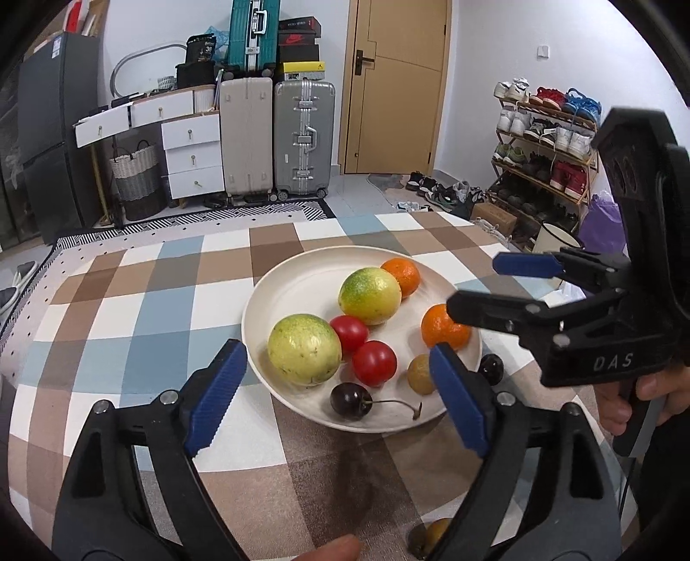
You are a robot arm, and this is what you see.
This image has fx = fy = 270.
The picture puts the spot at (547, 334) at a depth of 8.2 cm.
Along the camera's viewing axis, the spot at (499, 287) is 29.4 cm out.
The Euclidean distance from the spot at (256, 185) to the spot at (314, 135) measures 46.0 cm.
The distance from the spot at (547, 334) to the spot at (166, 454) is 13.6 cm.
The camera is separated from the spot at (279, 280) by 24.8 cm.
